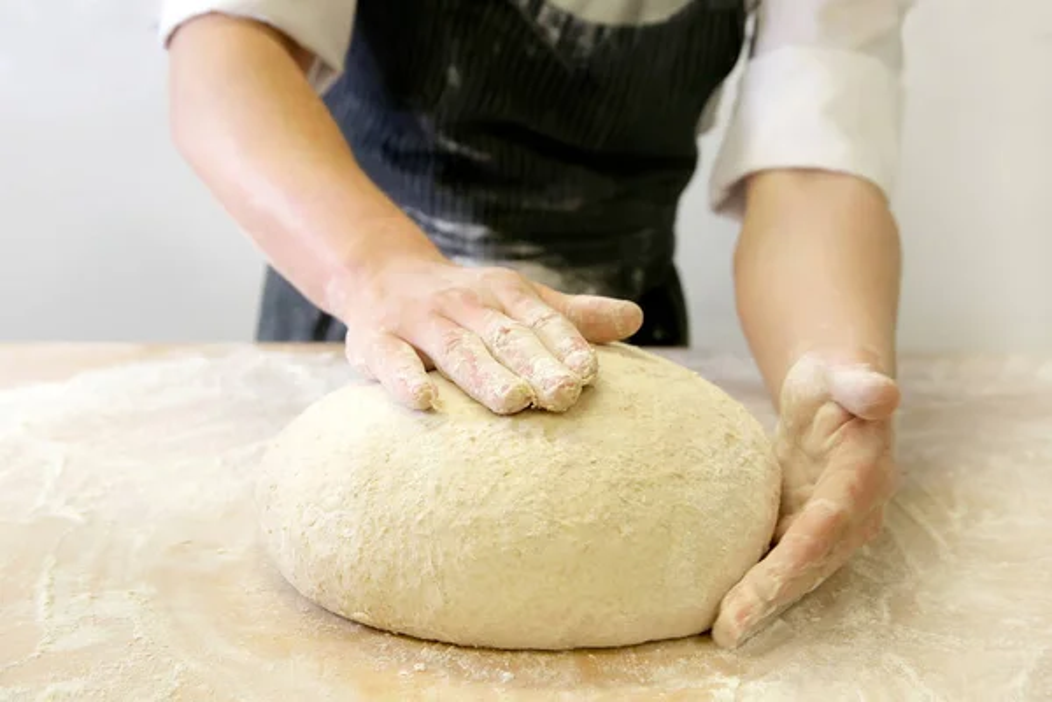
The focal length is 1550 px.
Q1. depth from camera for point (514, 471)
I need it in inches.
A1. 37.5in

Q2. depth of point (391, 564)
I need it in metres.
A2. 0.957m

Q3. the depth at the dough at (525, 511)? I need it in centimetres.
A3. 94.5cm

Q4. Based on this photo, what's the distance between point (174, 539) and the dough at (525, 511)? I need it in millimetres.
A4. 288mm

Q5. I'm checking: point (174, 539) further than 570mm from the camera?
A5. Yes

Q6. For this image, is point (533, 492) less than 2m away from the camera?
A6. Yes

